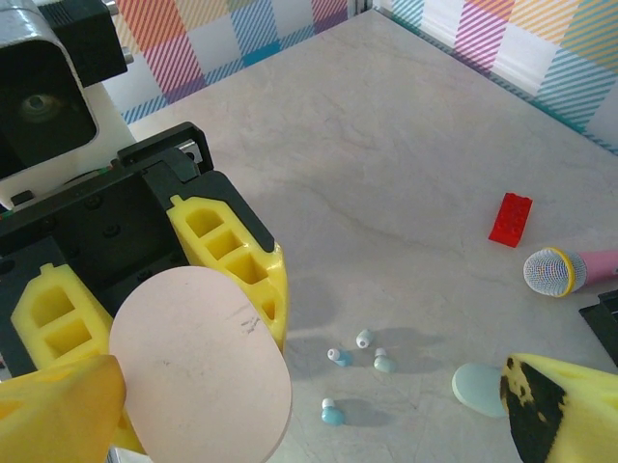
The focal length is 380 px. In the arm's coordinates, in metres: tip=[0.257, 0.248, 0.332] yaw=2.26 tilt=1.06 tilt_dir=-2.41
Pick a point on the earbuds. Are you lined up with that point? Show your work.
Earbuds: pixel (383, 362)
Spot straight below the gripper: (336, 458)
Offset right in the picture ≈ 0.054 m
Offset up in the picture ≈ 0.085 m
Picture right, in the arm's axes = (cos(yaw), sin(yaw)) = (cos(2.26), sin(2.26)) = (-0.636, 0.772)
Picture up, in the arm's axes = (-sin(yaw), cos(yaw)) = (-0.772, -0.636)
Move = offset right * picture right + offset up * picture up = 0.054 * (-0.636, 0.772) + 0.085 * (-0.772, -0.636) = (-0.100, -0.012) m
New position = tip + move = (0.257, 0.248) + (-0.100, -0.012) = (0.157, 0.236) m
Length of the move = sqrt((-0.100)^2 + (-0.012)^2) = 0.101 m
Lined up (within 0.02 m)? 0.101 >= 0.02, so no
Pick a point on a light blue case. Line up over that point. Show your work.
Light blue case: pixel (478, 389)
Spot straight below the gripper: (336, 458)
Offset right in the picture ≈ 0.136 m
Offset up in the picture ≈ 0.054 m
Picture right, in the arm's axes = (cos(yaw), sin(yaw)) = (cos(2.26), sin(2.26)) = (-0.636, 0.772)
Picture up, in the arm's axes = (-sin(yaw), cos(yaw)) = (-0.772, -0.636)
Move = offset right * picture right + offset up * picture up = 0.136 * (-0.636, 0.772) + 0.054 * (-0.772, -0.636) = (-0.128, 0.071) m
New position = tip + move = (0.257, 0.248) + (-0.128, 0.071) = (0.129, 0.319) m
Length of the move = sqrt((-0.128)^2 + 0.071^2) = 0.146 m
Lined up already (within 0.02 m)? 0.146 >= 0.02, so no
